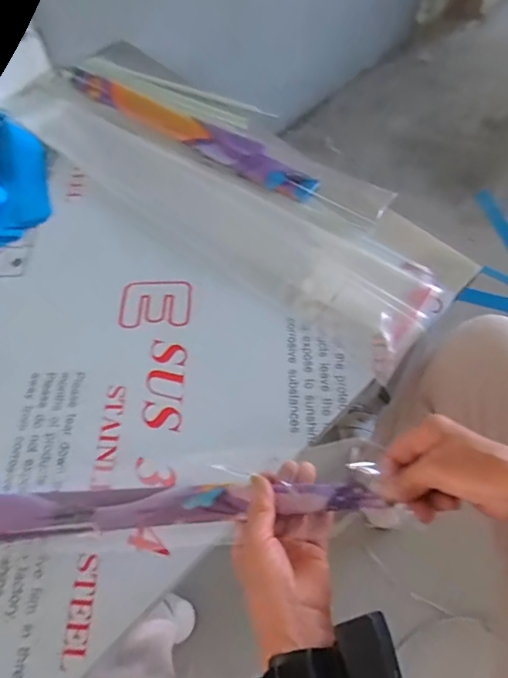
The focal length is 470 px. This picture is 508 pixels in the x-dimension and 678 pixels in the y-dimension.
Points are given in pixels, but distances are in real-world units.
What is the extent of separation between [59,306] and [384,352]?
1.475ft

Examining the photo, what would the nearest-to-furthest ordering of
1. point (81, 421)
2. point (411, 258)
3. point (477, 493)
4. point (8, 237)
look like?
point (477, 493) → point (81, 421) → point (411, 258) → point (8, 237)

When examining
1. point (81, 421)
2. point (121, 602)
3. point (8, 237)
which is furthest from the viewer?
point (8, 237)

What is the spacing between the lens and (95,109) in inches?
31.33

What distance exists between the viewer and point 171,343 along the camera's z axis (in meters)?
0.588

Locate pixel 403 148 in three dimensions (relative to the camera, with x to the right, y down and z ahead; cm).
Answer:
(42.4, -54.0, 133.4)

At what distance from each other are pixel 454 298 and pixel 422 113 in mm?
973

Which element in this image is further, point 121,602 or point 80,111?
point 80,111

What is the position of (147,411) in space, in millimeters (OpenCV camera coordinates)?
(-124, 84, 544)

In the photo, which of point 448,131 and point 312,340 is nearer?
point 312,340

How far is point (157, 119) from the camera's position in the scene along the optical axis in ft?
2.497

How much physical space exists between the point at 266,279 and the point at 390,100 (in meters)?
1.044

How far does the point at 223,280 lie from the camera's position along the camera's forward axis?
2.022 ft

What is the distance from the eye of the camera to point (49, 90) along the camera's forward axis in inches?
32.60

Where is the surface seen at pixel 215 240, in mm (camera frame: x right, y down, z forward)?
(-53, -133, 635)

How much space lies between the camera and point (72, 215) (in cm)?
69.3

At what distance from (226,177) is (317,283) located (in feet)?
0.746

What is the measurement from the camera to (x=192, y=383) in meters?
0.556

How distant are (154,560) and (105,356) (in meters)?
0.320

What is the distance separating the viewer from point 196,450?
512 millimetres

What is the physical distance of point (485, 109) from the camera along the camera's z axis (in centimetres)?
126.0

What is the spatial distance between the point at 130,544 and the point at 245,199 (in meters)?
0.460

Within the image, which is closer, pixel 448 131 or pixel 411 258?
pixel 411 258
